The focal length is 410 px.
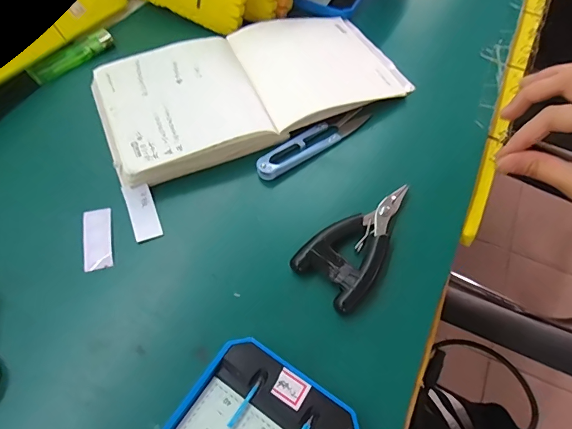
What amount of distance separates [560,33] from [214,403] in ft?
3.617

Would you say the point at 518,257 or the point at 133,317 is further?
the point at 518,257

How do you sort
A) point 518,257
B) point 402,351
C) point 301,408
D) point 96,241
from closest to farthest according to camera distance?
1. point 301,408
2. point 402,351
3. point 96,241
4. point 518,257

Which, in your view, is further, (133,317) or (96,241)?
(96,241)

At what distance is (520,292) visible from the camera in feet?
3.778

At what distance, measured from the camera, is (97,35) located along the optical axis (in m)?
0.375

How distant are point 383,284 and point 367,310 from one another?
2.0cm

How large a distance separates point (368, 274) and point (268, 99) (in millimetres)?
166

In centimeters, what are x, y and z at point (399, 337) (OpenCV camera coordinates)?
(7.0, 7.6, 25.5)

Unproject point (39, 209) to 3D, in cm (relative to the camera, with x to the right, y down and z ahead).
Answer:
(-18.0, -0.3, 30.0)

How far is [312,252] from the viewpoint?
0.865 feet

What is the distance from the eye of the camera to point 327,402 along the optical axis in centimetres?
22.2

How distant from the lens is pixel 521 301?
1143 mm

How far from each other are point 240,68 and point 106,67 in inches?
4.39

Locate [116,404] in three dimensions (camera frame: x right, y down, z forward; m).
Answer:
(-0.095, 0.106, 0.229)

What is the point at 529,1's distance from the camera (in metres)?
0.419

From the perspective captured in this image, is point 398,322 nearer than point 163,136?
Yes

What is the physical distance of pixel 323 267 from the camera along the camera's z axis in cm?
26.2

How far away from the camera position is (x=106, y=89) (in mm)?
331

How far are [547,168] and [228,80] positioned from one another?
0.247 m

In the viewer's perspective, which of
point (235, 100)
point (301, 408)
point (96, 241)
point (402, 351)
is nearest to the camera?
point (301, 408)

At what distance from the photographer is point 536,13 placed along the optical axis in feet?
1.349

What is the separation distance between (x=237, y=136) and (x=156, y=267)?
0.112m
